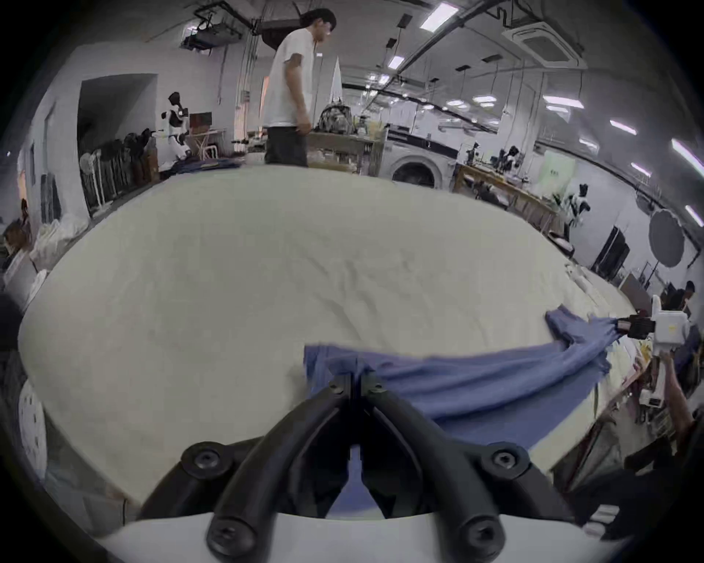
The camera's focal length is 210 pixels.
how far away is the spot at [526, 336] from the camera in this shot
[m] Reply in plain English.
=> Around 0.281m.
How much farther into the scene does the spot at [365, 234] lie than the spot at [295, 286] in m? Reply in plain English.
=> That's about 0.150m.
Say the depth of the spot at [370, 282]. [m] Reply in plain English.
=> It's roughly 0.315m from the lens.
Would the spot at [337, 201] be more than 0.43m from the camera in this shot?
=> Yes
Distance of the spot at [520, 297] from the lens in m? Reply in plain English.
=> I'd estimate 0.368m.
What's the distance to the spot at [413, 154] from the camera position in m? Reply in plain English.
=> That's 1.307m.
